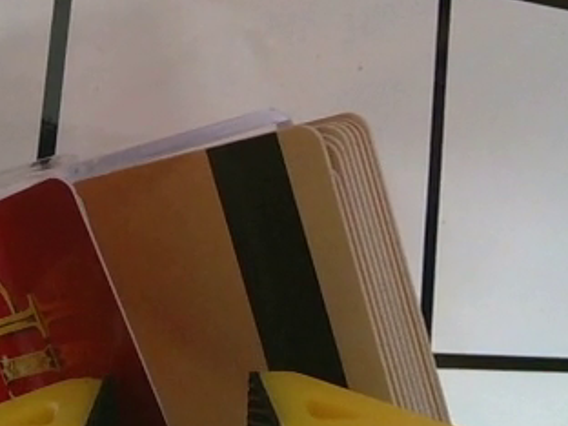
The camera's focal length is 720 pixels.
Measured from the camera, the point at column 243, row 4 is 171 millimetres away.
The estimated depth of the point at column 375, row 388 from the camera is 99 millimetres.
Of the point at column 335, row 319 and the point at column 463, row 102, the one with the larger depth is the point at column 463, row 102.
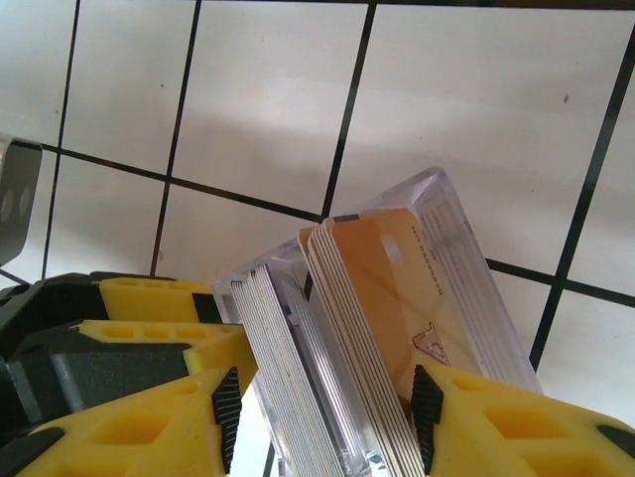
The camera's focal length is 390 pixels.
Measured from the camera, the point at column 607, row 164 is 140 millimetres away.
The estimated depth of the point at column 358, row 135 from the camera is 177 millimetres.
Of the point at column 219, row 220 and the point at column 271, row 275, the one with the larger depth is the point at column 219, row 220.
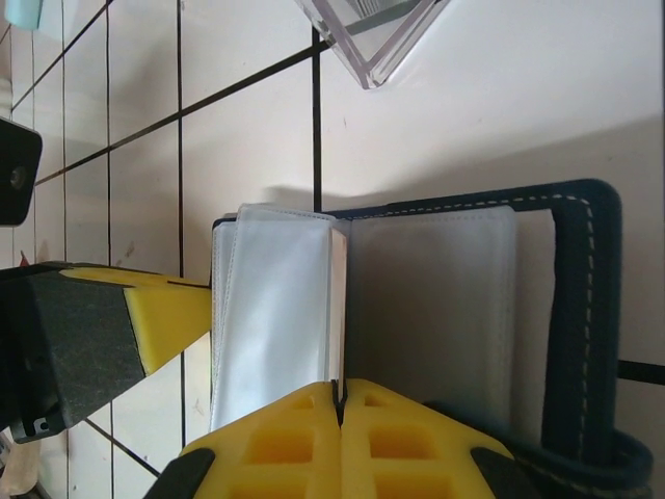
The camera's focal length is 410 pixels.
Measured from the camera, the point at column 53, row 37 is 367 millimetres away.
The estimated depth of the point at column 542, row 374 from the camera is 94 millimetres.
Of the point at column 30, row 119 and the point at column 209, row 148, the one with the larger depth is the point at column 30, row 119.
